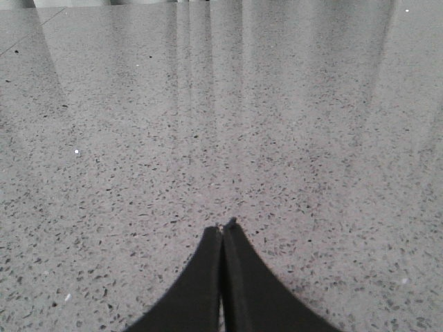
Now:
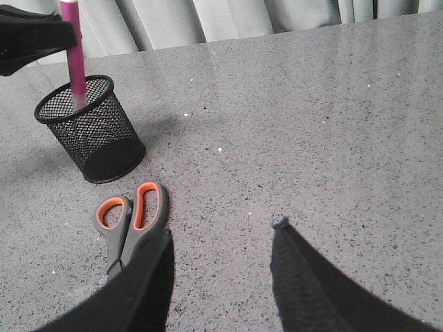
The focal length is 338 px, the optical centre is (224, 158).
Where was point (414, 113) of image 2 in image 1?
[229, 56]
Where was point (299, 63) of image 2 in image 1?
[132, 25]
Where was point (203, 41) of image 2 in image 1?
[32, 7]
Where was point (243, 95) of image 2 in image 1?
[66, 44]
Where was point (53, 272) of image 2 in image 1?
out of view
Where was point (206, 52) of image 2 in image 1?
[33, 15]
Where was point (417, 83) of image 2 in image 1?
[234, 39]
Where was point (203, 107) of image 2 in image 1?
[16, 53]
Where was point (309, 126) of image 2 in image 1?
[132, 65]
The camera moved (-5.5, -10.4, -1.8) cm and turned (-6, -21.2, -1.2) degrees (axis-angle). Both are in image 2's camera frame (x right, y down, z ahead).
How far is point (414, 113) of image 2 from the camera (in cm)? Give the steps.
Same point in image 1: (229, 56)
Lens distortion: small
Corrected for the turn = (229, 56) rotated by (6, 21.2, 1.2) degrees = (367, 7)
Parallax in y = 7 − 113 = -106 px
Pixels from centre = 7 − 158 = -151 px
Depth = (focal length × move down − pixels from centre × move ahead) / parallax = (338 × (-10.4) − (-151) × (-1.8)) / (-106) = (-3515.2 − 271.8) / (-106) = -3787 / (-106) = 35.7 cm
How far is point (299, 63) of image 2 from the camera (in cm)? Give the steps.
Same point in image 1: (132, 25)
Lens distortion: small
Corrected for the turn = (132, 25) rotated by (6, 21.2, 1.2) degrees = (261, -14)
Parallax in y = -14 − 63 = -77 px
Pixels from centre = -14 − 158 = -172 px
Depth = (focal length × move down − pixels from centre × move ahead) / parallax = (338 × (-10.4) − (-172) × (-1.8)) / (-77) = (-3515.2 − 309.6) / (-77) = -3824.8 / (-77) = 49.7 cm
